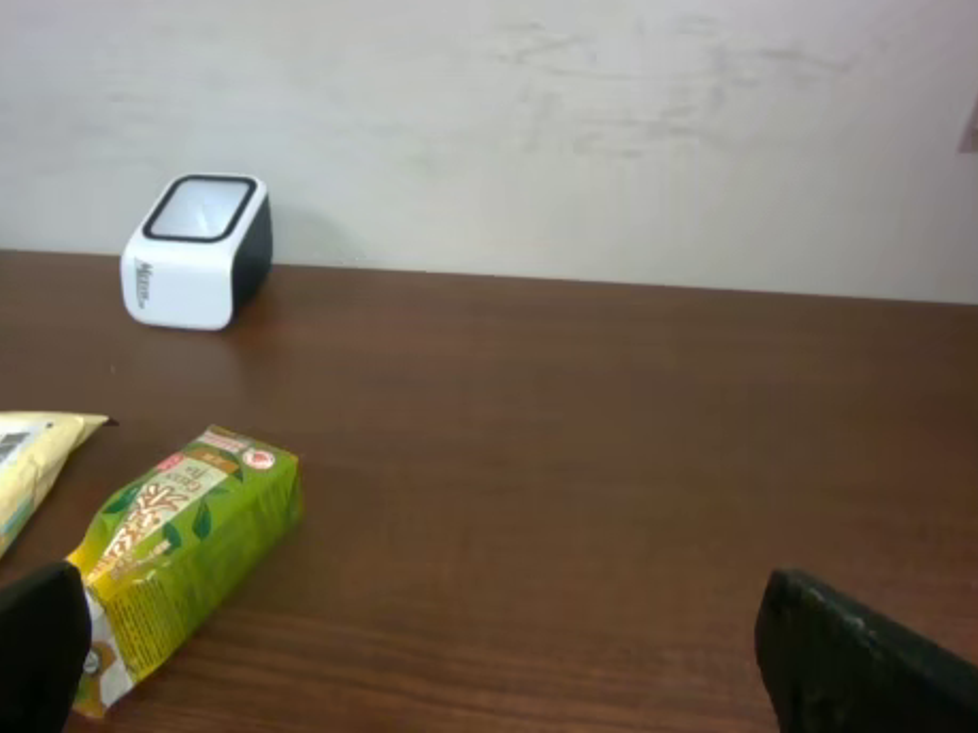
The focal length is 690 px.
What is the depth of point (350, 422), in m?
0.430
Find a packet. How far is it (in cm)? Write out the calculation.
Position in the image: (192, 523)
Edge pixels: (105, 507), (212, 608)
Apparent span = √((212 − 105)² + (608 − 507)²) = 147 px
True span ≈ 6.2 cm
Distance from the camera = focal length × true span / apparent span = 690 × 6.2 / 147 = 29.1 cm
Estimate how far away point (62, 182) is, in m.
0.648
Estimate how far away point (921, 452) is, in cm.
40.6
